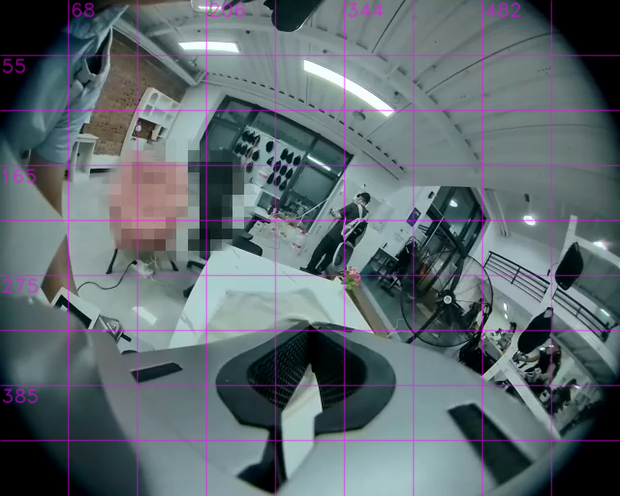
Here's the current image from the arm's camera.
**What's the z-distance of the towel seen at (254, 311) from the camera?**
38 centimetres

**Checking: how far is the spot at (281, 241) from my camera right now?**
300 centimetres

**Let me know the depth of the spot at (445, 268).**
420 centimetres

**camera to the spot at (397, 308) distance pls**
255 centimetres

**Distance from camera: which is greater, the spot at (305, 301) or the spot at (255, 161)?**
the spot at (255, 161)

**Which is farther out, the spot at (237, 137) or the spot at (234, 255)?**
the spot at (237, 137)

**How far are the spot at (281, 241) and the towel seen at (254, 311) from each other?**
269 centimetres

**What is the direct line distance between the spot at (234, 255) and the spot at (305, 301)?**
34 centimetres

